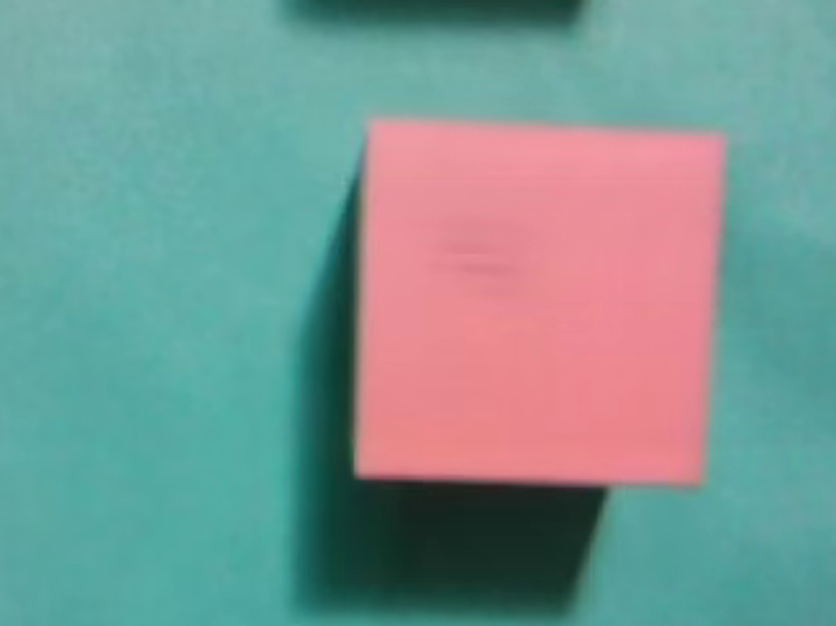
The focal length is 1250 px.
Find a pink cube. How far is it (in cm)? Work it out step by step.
Location: (539, 260)
Opposite edges: (361, 298), (712, 313)
Size in pixels = √((712 - 361)² + (313 - 298)²) = 351 px
Real size ≈ 3.1 cm
Depth = focal length · real size / size in pixels = 1250 · 3.1 / 351 = 11.0 cm
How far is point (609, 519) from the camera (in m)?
0.14
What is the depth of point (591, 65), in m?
0.13
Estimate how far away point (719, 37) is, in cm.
13.3
